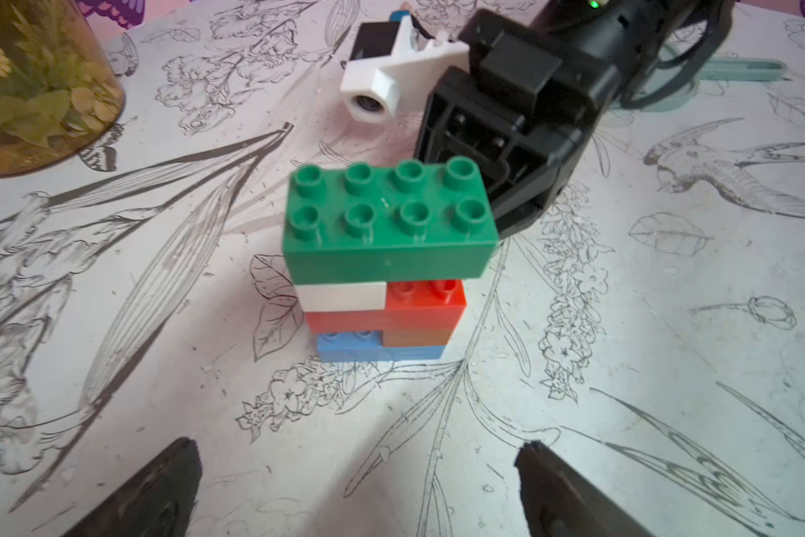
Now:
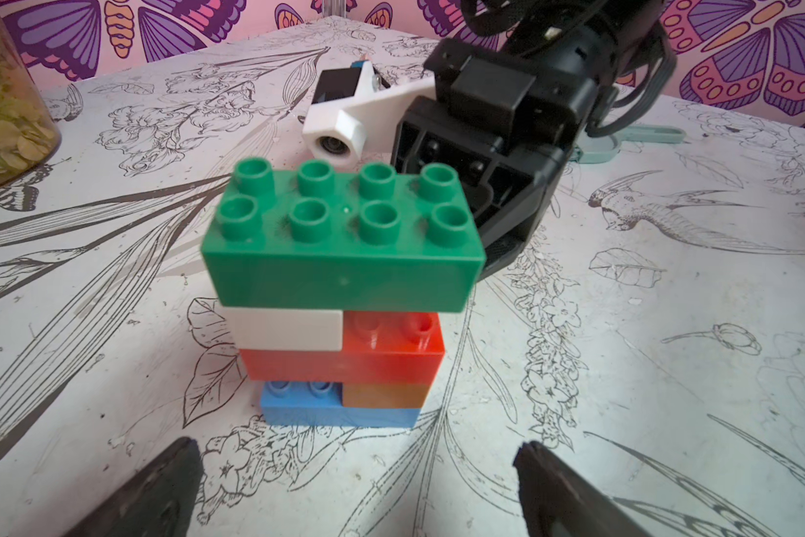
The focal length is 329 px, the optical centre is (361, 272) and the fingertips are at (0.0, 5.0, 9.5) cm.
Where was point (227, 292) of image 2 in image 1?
[299, 276]
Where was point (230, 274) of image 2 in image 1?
[302, 264]
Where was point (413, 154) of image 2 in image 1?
[441, 125]
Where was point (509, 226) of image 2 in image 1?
[524, 199]
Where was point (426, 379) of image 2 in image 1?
[450, 326]
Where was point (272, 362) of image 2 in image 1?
[329, 319]
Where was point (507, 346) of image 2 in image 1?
[530, 308]
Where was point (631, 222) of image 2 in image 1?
[688, 183]
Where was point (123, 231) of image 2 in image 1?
[191, 191]
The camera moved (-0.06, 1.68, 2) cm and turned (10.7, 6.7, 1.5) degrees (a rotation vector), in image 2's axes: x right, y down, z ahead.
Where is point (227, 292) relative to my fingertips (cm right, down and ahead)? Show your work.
Same point in image 1: (299, 276)
Lens distortion: small
Corrected for the turn = (299, 276) rotated by (-10.7, -6.7, -1.5) degrees = (257, 342)
Shift in y = 342 - 292 = 50 px
Pixels from centre = 342 - 272 = 70 px
Depth = (focal length * move down - pixels from centre * move ahead) / shift = (329 * 1.68 - 70 * 2) / 50 = (552.72 - 140) / 50 = 412.72 / 50 = 8.3 cm
Right of the camera = (x - centre x) * depth / focal length = (227 - 361) * 8.3 / 329 = -3.4 cm
Down from the camera = (y - centre y) * depth / focal length = (292 - 272) * 8.3 / 329 = 0.5 cm
From the fingertips = (right, down, depth) - fingertips = (-3.4, 0.5, 8.3) - (0.0, 5.0, 9.5) = (-3.4, -4.5, -1.2) cm
Would the fingertips close on that exact spot? no
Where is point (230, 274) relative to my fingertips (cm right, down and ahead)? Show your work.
Same point in image 1: (302, 264)
Lens distortion: small
Corrected for the turn = (302, 264) rotated by (-10.7, -6.7, -1.5) degrees = (261, 329)
Shift in y = 329 - 274 = 55 px
Pixels from centre = 329 - 272 = 57 px
Depth = (focal length * move down - pixels from centre * move ahead) / shift = (329 * 1.68 - 57 * 2) / 55 = (552.72 - 114) / 55 = 438.72 / 55 = 8.0 cm
Right of the camera = (x - centre x) * depth / focal length = (230 - 361) * 8.0 / 329 = -3.2 cm
Down from the camera = (y - centre y) * depth / focal length = (274 - 272) * 8.0 / 329 = 0.0 cm
From the fingertips = (right, down, depth) - fingertips = (-3.2, 0.0, 8.0) - (0.0, 5.0, 9.5) = (-3.2, -5.0, -1.5) cm
Would the fingertips close on that exact spot? no
